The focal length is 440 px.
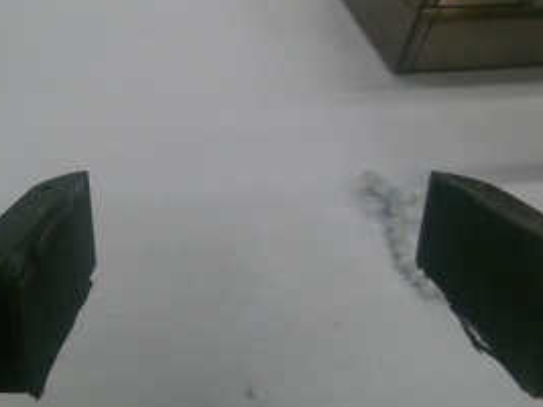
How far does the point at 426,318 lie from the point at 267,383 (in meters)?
0.061

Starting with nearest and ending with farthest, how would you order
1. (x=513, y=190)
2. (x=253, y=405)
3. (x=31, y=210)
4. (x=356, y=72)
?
(x=31, y=210)
(x=253, y=405)
(x=513, y=190)
(x=356, y=72)

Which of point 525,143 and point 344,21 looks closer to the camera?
point 525,143

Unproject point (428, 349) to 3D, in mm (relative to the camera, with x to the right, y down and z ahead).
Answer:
(51, 48, 155)

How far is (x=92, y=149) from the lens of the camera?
192mm

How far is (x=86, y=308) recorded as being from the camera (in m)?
0.145

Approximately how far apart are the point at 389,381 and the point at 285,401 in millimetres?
34

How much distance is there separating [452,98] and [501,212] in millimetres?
183

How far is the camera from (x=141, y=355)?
13.8cm

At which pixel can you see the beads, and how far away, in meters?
(393,222), 0.186 meters

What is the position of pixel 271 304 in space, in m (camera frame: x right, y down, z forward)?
(-0.001, 0.035, 0.157)

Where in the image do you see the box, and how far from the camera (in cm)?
[491,9], 23.2 cm

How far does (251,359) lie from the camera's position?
143 millimetres

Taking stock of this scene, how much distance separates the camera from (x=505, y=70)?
27.1 cm

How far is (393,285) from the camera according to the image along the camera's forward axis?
0.552 ft

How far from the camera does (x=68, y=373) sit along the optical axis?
13.1 centimetres

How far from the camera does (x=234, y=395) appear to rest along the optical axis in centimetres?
13.5

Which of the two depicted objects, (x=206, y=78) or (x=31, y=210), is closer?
(x=31, y=210)

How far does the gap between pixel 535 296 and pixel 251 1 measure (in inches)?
10.65
